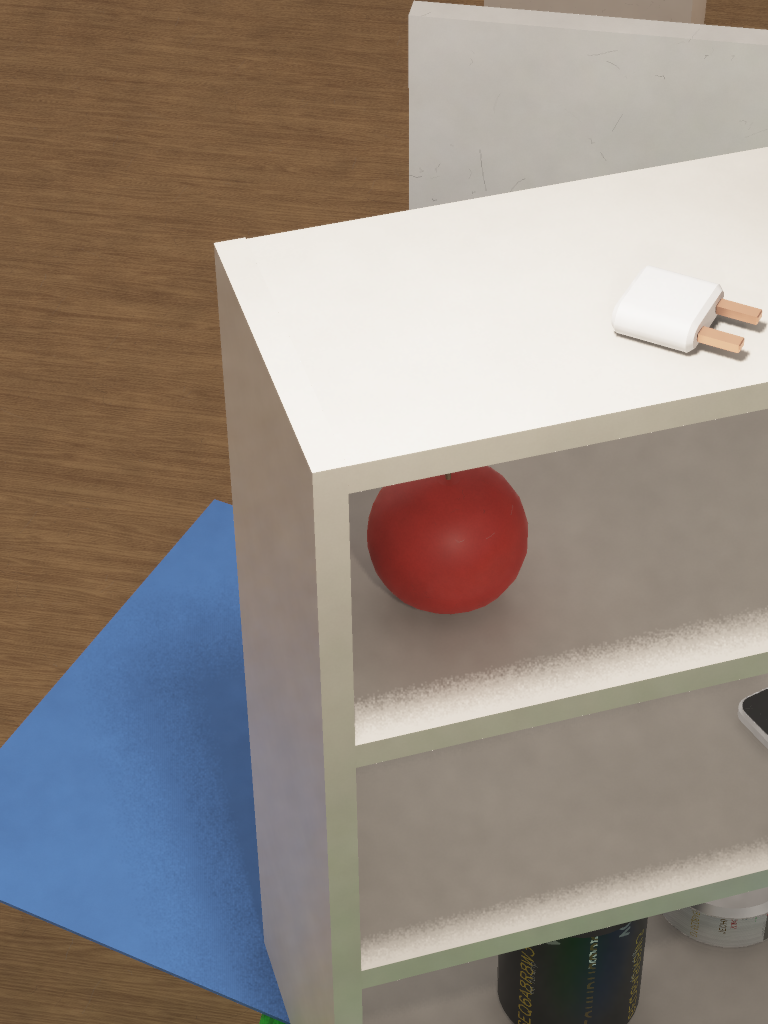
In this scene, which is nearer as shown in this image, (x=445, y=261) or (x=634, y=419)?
(x=634, y=419)

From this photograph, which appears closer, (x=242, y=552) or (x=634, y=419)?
(x=634, y=419)

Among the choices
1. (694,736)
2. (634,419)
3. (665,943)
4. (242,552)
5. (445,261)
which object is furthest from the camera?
(665,943)

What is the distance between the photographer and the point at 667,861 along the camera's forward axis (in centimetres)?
115.4

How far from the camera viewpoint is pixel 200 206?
3.07m

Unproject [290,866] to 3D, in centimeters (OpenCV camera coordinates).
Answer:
(-4.9, 18.4, 116.5)

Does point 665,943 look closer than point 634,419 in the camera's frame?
No

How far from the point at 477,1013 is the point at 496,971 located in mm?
32

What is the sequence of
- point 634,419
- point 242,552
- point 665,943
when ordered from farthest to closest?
point 665,943, point 242,552, point 634,419

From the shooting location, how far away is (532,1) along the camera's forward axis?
2.89 meters

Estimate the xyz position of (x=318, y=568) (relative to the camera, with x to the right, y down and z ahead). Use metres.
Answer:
(-0.027, 0.023, 0.919)

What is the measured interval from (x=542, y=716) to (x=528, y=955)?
9.69 inches

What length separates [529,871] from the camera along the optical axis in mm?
1149

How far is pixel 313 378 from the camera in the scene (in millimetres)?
931

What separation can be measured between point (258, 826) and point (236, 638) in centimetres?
29.1

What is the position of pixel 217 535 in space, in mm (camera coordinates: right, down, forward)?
(-120, 17, 1612)

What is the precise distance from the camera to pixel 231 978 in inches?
51.89

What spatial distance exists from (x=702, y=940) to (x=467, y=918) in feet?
0.78

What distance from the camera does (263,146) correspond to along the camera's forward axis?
318.3cm

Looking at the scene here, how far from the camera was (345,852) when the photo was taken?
104.1 centimetres

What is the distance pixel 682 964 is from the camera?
1.30 m

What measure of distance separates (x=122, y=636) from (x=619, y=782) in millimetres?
461

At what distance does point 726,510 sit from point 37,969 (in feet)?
3.90
